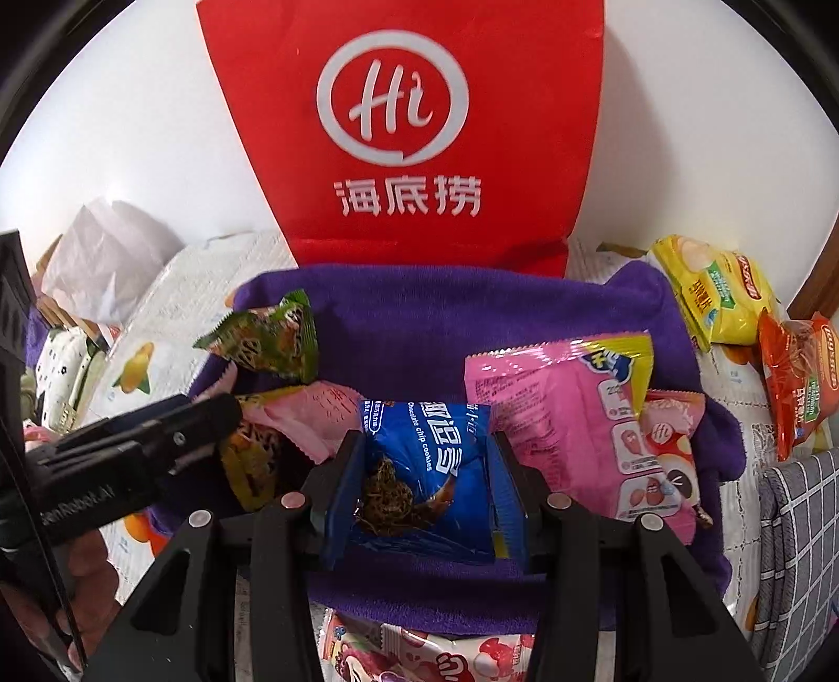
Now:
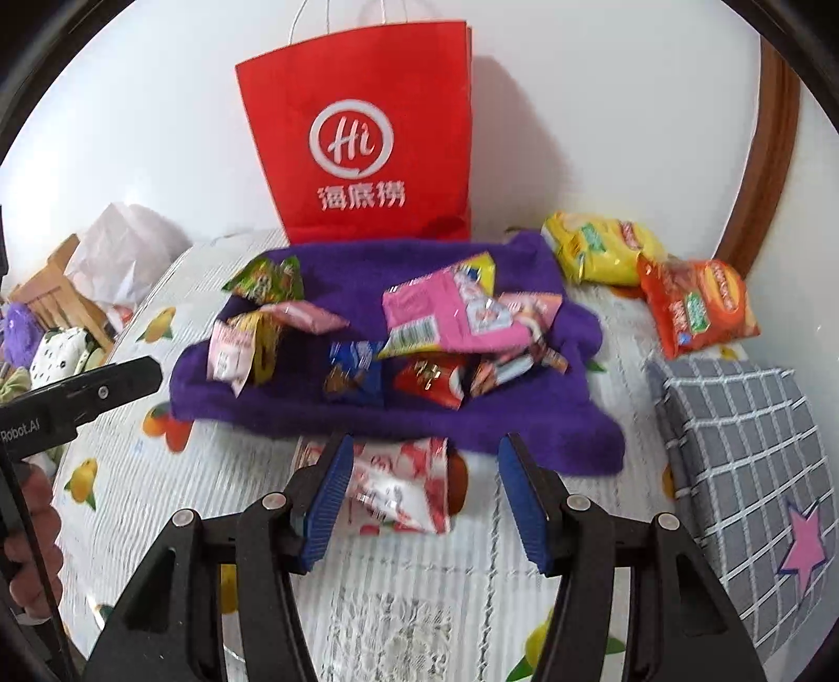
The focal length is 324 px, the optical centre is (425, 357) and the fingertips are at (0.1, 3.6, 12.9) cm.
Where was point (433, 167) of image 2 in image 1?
[530, 158]
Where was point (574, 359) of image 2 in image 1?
[715, 503]
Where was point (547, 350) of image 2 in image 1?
[700, 508]
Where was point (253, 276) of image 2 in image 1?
[233, 335]
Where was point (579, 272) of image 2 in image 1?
[707, 335]
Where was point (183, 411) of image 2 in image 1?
[162, 524]
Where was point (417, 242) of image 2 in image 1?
[498, 276]
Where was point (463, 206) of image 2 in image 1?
[570, 225]
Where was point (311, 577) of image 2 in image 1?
out of view
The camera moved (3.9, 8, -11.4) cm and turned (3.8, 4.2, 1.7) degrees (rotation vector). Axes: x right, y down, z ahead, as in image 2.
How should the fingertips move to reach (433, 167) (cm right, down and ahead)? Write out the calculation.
Match in image 1: (530, 158)
Lens distortion: too large to triangulate
Depth by eye: about 27.3 cm
Right of the camera: about 0.7 cm
Down from the camera: about -18.2 cm
From the fingertips = (right, down, depth) - fingertips = (0.7, -18.2, 27.3) - (0.1, 3.6, 12.9) = (0.6, -21.8, 14.4) cm
Between the fingers? no
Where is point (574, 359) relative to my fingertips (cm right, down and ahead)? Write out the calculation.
Match in image 1: (715, 503)
Lens distortion: too large to triangulate
Depth by eye: about 22.9 cm
Right of the camera: about 11.4 cm
Down from the camera: about 0.2 cm
From the fingertips = (right, down, depth) - fingertips = (11.4, 0.2, 22.9) - (0.1, 3.6, 12.9) = (11.3, -3.4, 10.0) cm
Between the fingers? no
